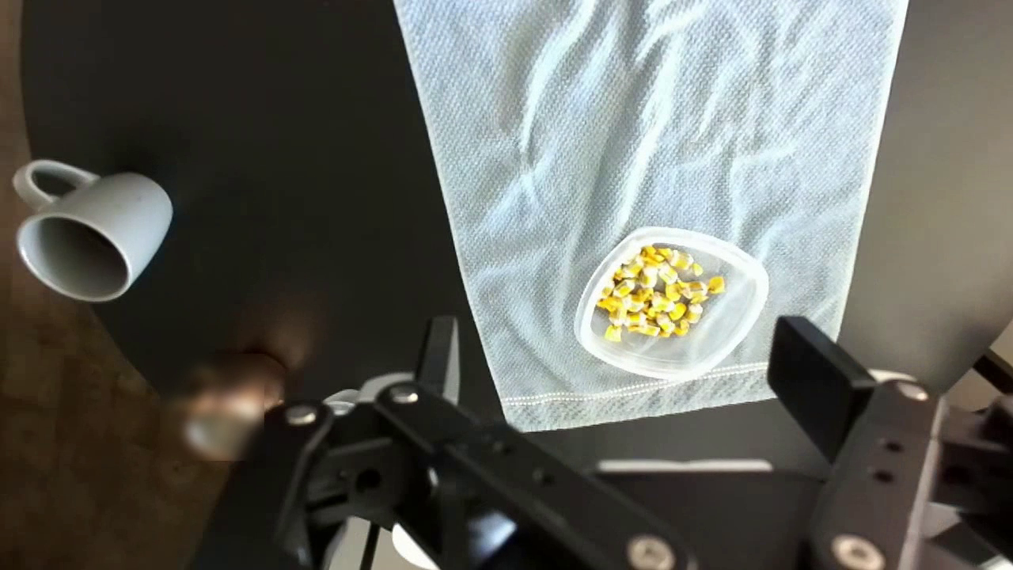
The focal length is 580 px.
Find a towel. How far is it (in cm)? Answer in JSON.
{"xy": [627, 115], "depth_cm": 52.8}
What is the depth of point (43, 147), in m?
0.550
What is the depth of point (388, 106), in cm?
52.6
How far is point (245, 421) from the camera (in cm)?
63.9
